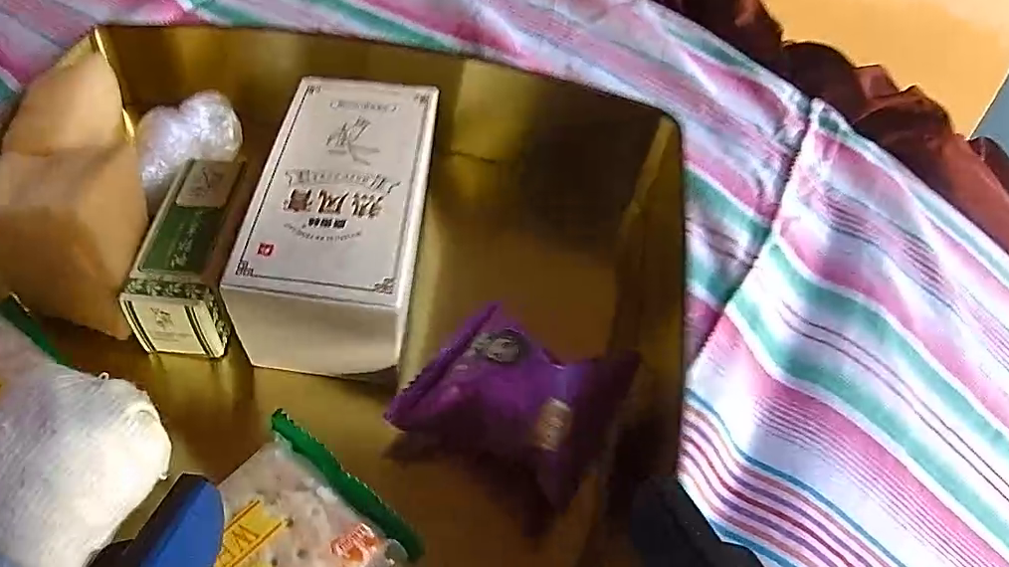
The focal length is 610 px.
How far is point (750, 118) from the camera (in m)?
0.296
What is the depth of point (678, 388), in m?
0.149
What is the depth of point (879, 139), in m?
0.308
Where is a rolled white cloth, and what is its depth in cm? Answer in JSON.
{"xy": [42, 492], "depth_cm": 13.3}
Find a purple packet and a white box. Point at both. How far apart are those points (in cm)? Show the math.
Purple packet: at (518, 400), depth ~ 16.9 cm
White box: at (338, 224), depth ~ 17.7 cm
Offset in the image plane ~ 7.2 cm
Depth offset = 17.7 - 16.9 = 0.8 cm
Distance = sqrt(offset in the image plane**2 + depth offset**2) = sqrt(7.2**2 + 0.8**2) = 7.2 cm
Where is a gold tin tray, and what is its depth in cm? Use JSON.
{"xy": [538, 94], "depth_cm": 22.5}
